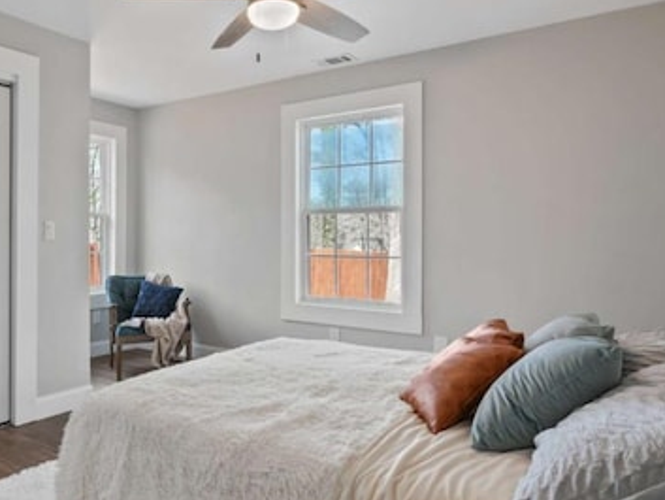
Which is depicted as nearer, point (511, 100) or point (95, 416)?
point (95, 416)

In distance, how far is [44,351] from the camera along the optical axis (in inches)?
135

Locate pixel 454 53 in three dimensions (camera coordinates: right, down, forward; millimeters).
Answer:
(805, -1338, 4094)

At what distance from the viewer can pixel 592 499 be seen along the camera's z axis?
126cm

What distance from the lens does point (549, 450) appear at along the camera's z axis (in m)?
1.41

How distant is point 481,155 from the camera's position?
406 cm

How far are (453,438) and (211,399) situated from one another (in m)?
0.81

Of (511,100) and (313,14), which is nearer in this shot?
(313,14)

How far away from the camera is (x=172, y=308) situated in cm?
491

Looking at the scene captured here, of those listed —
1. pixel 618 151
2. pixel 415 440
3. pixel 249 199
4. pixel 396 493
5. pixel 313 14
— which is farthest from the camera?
pixel 249 199

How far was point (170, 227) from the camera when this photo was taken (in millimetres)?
5439

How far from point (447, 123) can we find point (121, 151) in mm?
3117

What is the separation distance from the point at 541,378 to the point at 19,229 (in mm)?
2910

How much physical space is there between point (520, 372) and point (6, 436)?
9.33 ft

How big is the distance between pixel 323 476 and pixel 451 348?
840 millimetres

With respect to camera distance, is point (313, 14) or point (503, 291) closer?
point (313, 14)

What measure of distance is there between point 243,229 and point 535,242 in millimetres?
2332

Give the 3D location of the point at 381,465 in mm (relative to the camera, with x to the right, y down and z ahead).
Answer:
(118, 566, 1597)

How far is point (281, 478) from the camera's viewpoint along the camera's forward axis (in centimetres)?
162

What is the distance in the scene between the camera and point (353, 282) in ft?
15.3

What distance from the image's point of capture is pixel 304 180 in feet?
15.7

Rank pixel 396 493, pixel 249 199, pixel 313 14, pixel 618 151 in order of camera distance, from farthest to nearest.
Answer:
pixel 249 199
pixel 618 151
pixel 313 14
pixel 396 493

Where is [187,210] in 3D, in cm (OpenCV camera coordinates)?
(-138, -38, 533)
